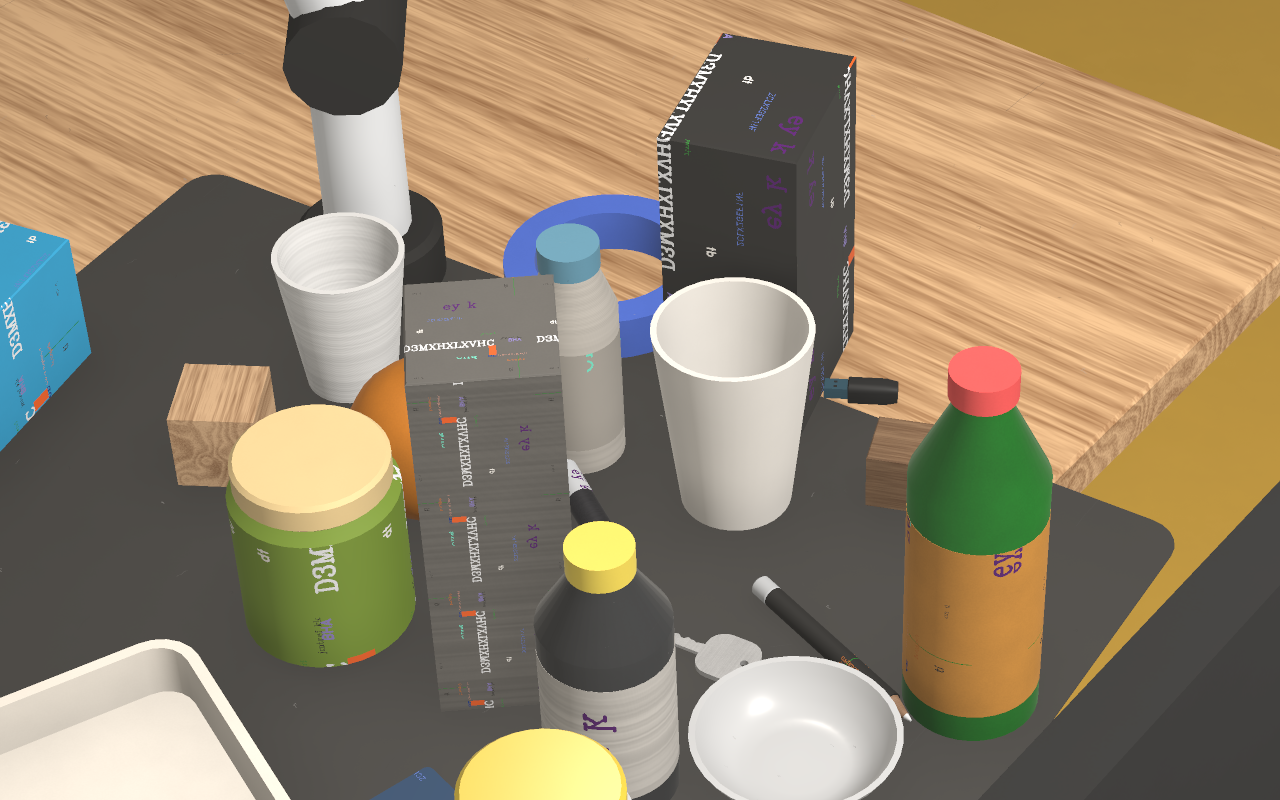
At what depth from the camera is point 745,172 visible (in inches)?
56.43

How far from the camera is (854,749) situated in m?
1.37

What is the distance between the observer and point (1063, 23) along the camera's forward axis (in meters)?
2.93

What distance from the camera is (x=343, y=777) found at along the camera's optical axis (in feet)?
4.50

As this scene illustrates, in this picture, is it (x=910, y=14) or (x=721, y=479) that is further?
(x=910, y=14)

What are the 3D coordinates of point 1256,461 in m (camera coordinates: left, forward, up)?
(-0.487, 2.448, -0.049)

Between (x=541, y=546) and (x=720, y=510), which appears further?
(x=720, y=510)

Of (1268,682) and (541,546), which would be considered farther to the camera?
(541,546)

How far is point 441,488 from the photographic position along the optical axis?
131.1 centimetres

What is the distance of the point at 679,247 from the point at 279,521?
0.807 feet

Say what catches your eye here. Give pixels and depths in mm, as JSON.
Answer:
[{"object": "block", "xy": [215, 418], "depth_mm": 1495}, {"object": "cup", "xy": [342, 298], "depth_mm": 1510}]

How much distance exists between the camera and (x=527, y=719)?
1.39m

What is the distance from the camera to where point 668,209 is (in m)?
1.46

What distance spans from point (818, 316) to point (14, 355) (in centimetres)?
39.8

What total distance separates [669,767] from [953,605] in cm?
14.2

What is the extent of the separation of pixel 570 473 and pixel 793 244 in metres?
0.16

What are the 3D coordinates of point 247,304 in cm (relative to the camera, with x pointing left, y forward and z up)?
(20.7, 163.0, 5.0)

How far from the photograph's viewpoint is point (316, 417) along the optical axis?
140.3cm
